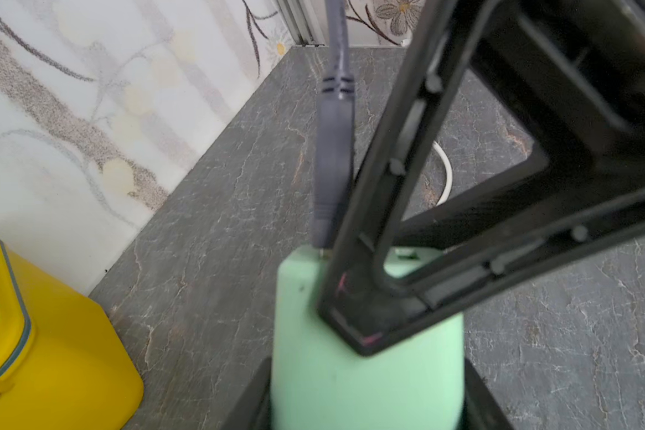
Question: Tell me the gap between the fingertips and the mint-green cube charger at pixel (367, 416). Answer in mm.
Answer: Around 22 millimeters to the mint-green cube charger at pixel (367, 416).

